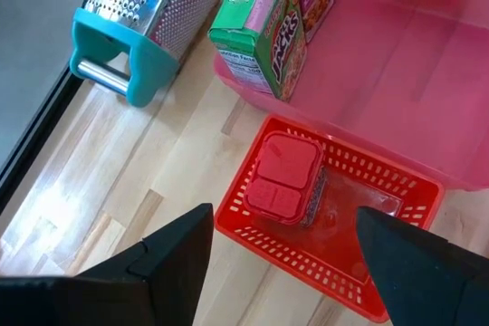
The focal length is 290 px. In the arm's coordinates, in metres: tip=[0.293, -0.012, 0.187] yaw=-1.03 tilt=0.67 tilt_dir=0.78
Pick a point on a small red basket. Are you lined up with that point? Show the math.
Small red basket: at (315, 252)
Spot straight below the gripper: (305, 242)
Error right in the image ≈ 0.009 m
Error up in the image ≈ -0.010 m
Image right, in the arm's axes = (cos(yaw), sin(yaw)) = (cos(-1.03), sin(-1.03)) = (0.515, -0.857)
Image up, in the arm's axes = (-sin(yaw), cos(yaw)) = (0.857, 0.515)
Move = error right · image right + error up · image up = 0.009 · (0.515, -0.857) + (-0.010) · (0.857, 0.515) = (-0.004, -0.013) m
Target = tip + move = (0.293, -0.012) + (-0.004, -0.013) = (0.289, -0.025) m
Distance to move = √((-0.004)² + (-0.013)²) = 0.014 m
Lined up (within 0.02 m)? 0.014 < 0.02, so yes
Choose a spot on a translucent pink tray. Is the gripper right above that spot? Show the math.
Translucent pink tray: at (422, 85)
Spot straight below the gripper: (305, 242)
Error right in the image ≈ 0.123 m
Error up in the image ≈ 0.149 m
Image right, in the arm's axes = (cos(yaw), sin(yaw)) = (cos(-1.03), sin(-1.03)) = (0.515, -0.857)
Image up, in the arm's axes = (-sin(yaw), cos(yaw)) = (0.857, 0.515)
Move = error right · image right + error up · image up = 0.123 · (0.515, -0.857) + 0.149 · (0.857, 0.515) = (0.191, -0.029) m
Target = tip + move = (0.293, -0.012) + (0.191, -0.029) = (0.484, -0.041) m
Distance to move = √(0.191² + (-0.029)²) = 0.193 m
Lined up (within 0.02 m)? 0.193 ≥ 0.02, so no
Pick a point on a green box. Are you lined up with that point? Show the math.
Green box: at (257, 33)
Spot straight below the gripper: (305, 242)
Error right in the image ≈ -0.022 m
Error up in the image ≈ 0.137 m
Image right, in the arm's axes = (cos(yaw), sin(yaw)) = (cos(-1.03), sin(-1.03)) = (0.515, -0.857)
Image up, in the arm's axes = (-sin(yaw), cos(yaw)) = (0.857, 0.515)
Move = error right · image right + error up · image up = -0.022 · (0.515, -0.857) + 0.137 · (0.857, 0.515) = (0.106, 0.089) m
Target = tip + move = (0.293, -0.012) + (0.106, 0.089) = (0.399, 0.077) m
Distance to move = √(0.106² + 0.089²) = 0.138 m
Lined up (within 0.02 m)? 0.138 ≥ 0.02, so no
